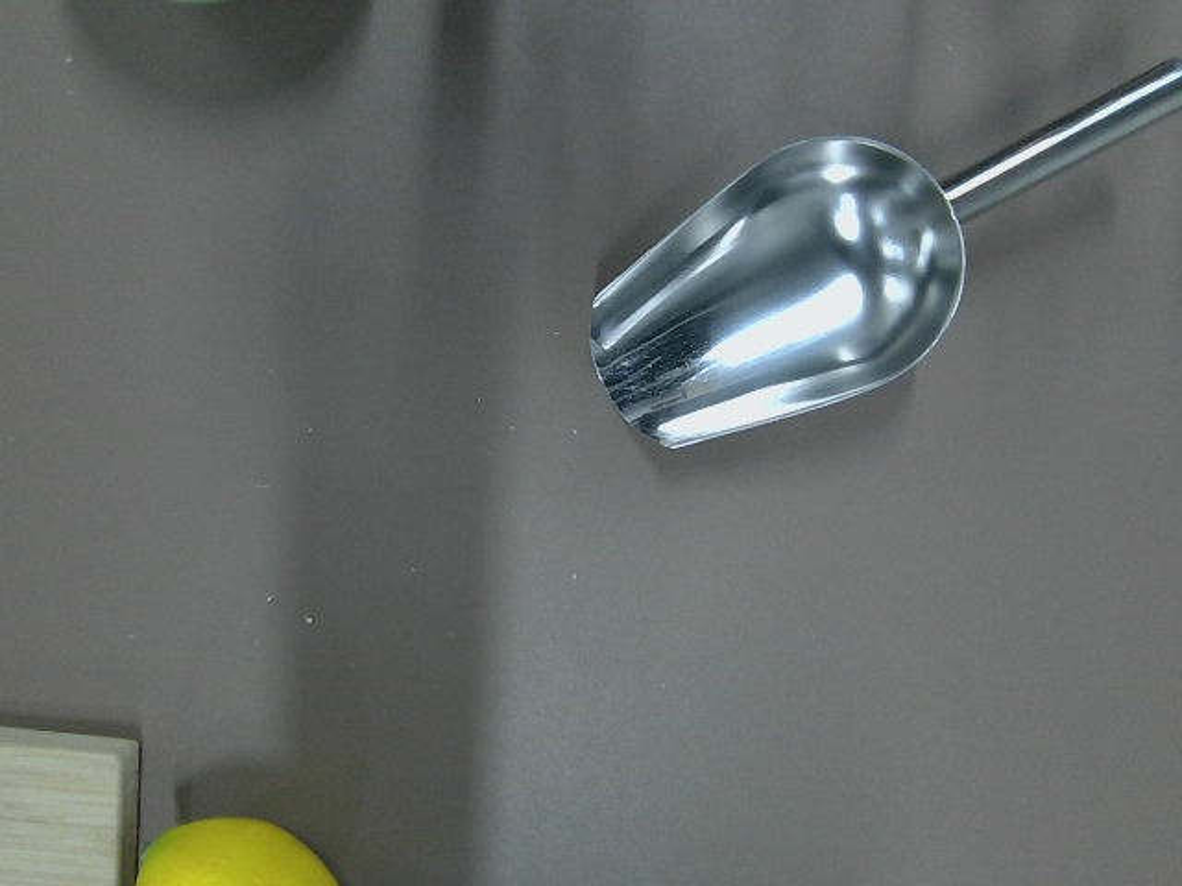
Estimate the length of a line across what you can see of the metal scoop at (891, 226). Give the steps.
True size ~ 8.3 cm
Edges: (861, 139), (933, 345)
Apparent size = sqrt((933 - 861)**2 + (345 - 139)**2) = 218 px
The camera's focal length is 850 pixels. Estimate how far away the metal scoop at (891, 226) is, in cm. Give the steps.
Depth = focal length * true size / apparent size = 850 * 8.3 / 218 = 32.4 cm
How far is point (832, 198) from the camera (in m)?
0.336
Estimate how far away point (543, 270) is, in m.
0.370
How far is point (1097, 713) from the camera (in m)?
0.376
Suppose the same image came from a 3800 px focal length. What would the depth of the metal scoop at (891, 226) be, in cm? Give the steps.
Depth = focal length * true size / apparent size = 3800 * 8.3 / 218 = 144.7 cm
